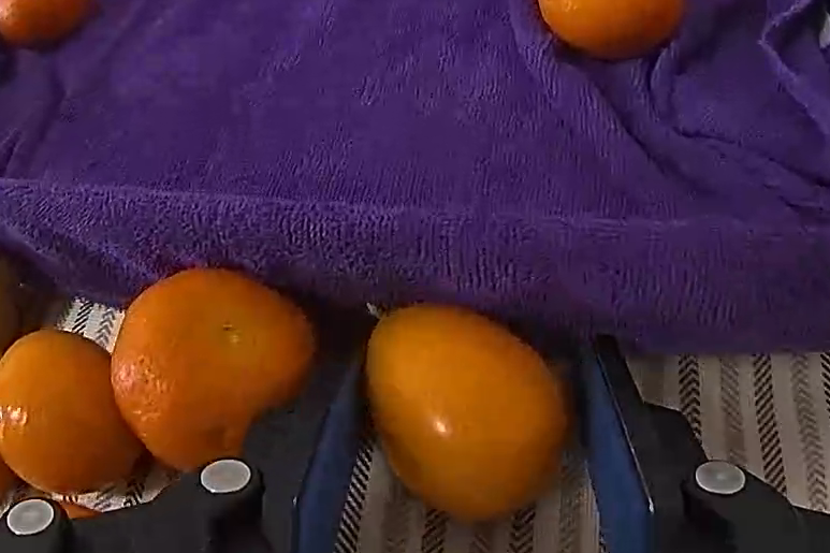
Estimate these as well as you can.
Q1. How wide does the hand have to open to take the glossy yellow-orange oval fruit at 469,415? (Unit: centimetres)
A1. Around 3.1 centimetres.

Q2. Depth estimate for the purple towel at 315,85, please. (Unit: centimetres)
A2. Around 18.1 centimetres.

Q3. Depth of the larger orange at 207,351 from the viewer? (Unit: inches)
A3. Around 4.0 inches.

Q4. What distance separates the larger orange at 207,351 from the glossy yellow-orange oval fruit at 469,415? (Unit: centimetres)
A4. Around 4.5 centimetres.

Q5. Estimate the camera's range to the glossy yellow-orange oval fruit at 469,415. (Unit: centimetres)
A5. Around 9.6 centimetres.

